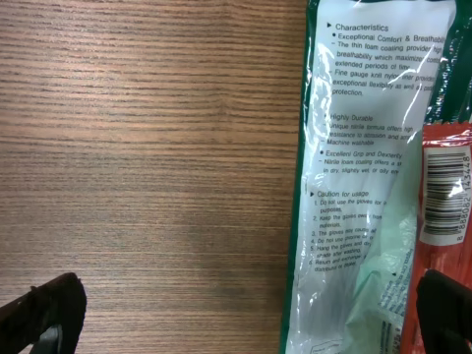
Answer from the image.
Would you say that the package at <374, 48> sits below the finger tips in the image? nope
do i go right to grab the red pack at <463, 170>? yep
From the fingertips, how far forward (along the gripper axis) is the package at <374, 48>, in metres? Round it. approximately 0.06 m
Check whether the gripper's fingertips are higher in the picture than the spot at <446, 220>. nope
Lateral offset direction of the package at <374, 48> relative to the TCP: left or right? right
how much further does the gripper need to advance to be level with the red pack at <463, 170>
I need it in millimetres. approximately 19 mm
